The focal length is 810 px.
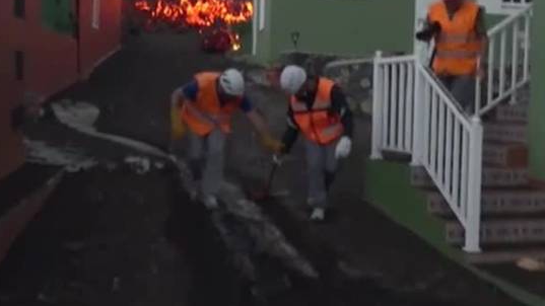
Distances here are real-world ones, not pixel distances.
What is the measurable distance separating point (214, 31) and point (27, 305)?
25.4 meters

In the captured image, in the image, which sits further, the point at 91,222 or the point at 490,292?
the point at 91,222

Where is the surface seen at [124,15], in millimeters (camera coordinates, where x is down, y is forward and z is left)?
(-4823, 28527, 5185)

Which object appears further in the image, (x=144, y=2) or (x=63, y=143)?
(x=144, y=2)

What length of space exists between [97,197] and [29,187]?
0.72 m

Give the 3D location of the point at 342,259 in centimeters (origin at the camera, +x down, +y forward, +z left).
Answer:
(89, 671, -58)

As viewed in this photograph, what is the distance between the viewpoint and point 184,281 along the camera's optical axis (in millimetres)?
6052

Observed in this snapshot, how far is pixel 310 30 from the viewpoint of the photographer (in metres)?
19.7

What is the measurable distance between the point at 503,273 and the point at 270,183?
322 centimetres

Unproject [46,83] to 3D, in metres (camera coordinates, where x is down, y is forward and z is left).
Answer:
(-1.30, 15.33, 4.23)

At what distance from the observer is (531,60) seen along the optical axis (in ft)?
26.0

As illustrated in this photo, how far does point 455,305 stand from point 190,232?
258 centimetres

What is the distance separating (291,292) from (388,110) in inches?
122

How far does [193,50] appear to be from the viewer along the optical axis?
2573 cm

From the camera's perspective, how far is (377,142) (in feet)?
27.8

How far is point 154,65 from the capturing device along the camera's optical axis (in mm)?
20676

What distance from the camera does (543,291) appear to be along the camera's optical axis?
5.68 meters

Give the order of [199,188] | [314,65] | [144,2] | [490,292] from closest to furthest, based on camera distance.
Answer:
1. [490,292]
2. [199,188]
3. [314,65]
4. [144,2]

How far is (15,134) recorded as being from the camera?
8.34 metres

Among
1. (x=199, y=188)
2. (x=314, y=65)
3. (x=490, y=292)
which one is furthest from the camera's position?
(x=314, y=65)

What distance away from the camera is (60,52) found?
53.9 ft

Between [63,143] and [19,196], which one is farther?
[63,143]

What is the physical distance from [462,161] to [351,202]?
2201 millimetres
